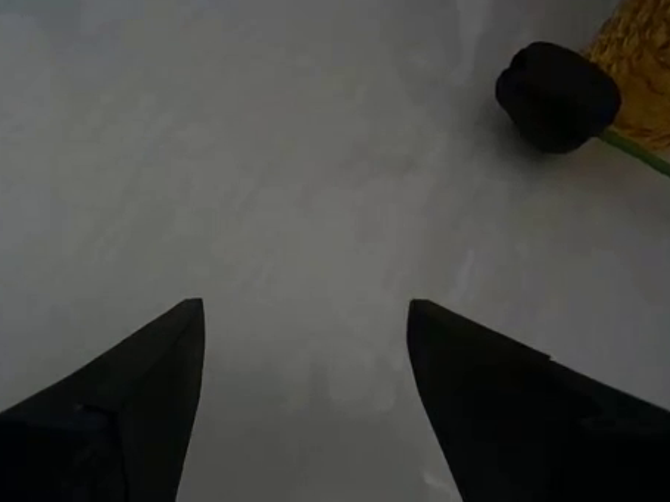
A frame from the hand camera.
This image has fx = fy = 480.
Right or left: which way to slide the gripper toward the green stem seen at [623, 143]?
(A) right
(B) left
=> (A) right
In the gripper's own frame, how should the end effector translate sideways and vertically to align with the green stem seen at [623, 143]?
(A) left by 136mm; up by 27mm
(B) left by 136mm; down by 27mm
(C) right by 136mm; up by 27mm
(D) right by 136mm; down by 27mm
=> (C) right by 136mm; up by 27mm
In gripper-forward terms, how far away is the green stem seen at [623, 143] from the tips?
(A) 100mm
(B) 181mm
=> (A) 100mm
